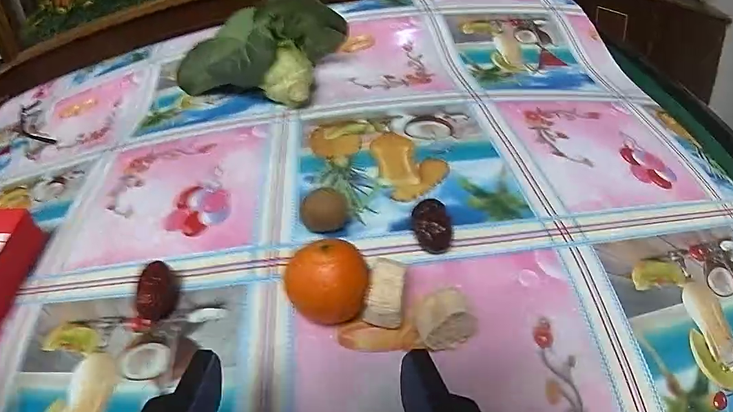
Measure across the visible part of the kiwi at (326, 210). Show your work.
Physical span ≈ 2.3 cm
Edge pixels: (300, 219), (349, 203)
Span in the image = √((349 − 300)² + (219 − 203)²) = 52 px
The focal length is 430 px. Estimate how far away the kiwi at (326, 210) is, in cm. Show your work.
Distance = focal length × physical span ÷ span in the image = 430 × 2.3 ÷ 52 = 19.0 cm
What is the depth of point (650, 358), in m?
0.122
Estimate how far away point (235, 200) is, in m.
0.224
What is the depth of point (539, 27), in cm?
31.7
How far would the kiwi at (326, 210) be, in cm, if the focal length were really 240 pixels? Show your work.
Distance = focal length × physical span ÷ span in the image = 240 × 2.3 ÷ 52 = 10.6 cm
